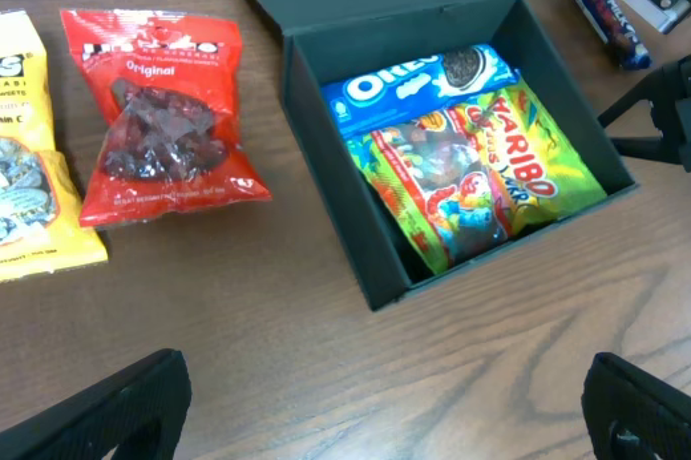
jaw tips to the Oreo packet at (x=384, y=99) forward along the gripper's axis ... 26.2 centimeters
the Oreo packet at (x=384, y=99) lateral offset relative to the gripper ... right: 0.1 centimeters
